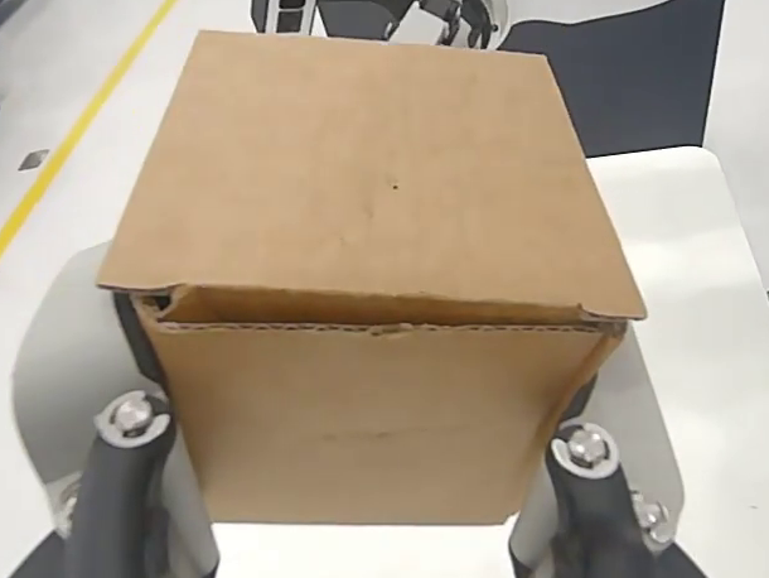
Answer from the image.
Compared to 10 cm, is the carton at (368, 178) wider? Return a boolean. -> False
